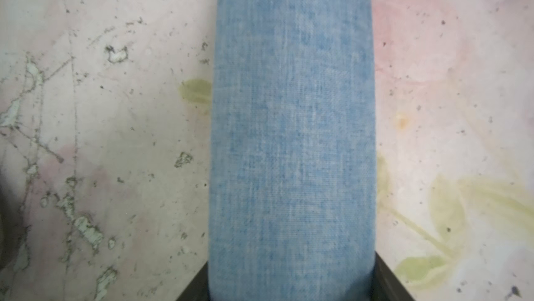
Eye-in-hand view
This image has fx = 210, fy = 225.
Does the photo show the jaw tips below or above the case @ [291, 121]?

below

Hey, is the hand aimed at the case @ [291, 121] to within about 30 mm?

nope

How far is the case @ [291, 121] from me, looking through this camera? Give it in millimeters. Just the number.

69

